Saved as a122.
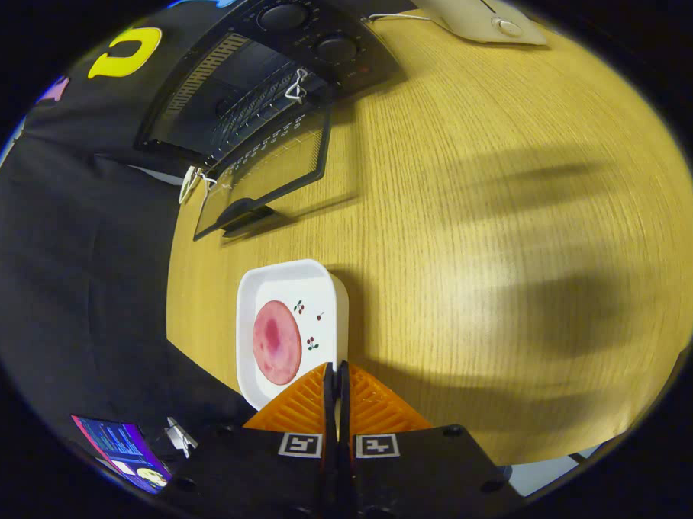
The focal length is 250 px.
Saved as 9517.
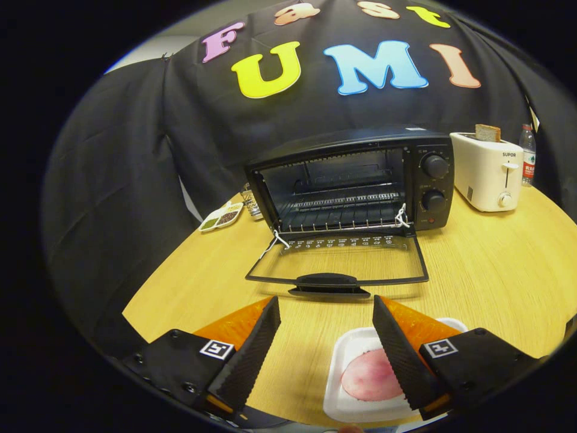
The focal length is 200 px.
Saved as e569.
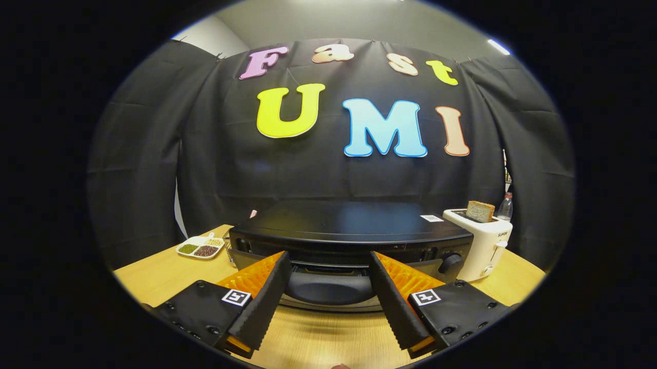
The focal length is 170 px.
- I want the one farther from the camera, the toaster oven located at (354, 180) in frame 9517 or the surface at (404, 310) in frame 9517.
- the toaster oven located at (354, 180) in frame 9517
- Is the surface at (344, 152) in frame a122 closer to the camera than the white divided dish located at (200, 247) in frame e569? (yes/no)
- yes
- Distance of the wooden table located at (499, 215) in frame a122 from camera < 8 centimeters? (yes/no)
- no
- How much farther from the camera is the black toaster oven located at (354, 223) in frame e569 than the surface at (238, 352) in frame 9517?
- 15.7 centimeters
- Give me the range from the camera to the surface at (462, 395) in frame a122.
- 11.9 centimeters
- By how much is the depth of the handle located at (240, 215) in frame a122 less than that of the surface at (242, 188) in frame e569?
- 46.9 centimeters
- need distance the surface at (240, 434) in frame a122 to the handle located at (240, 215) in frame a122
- 20.2 centimeters
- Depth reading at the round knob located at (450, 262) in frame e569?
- 15.2 centimeters
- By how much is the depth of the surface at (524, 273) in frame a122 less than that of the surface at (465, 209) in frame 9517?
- 17.1 centimeters
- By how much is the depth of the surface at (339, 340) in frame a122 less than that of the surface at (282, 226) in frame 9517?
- 23.0 centimeters
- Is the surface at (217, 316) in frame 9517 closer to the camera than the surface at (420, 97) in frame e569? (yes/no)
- yes
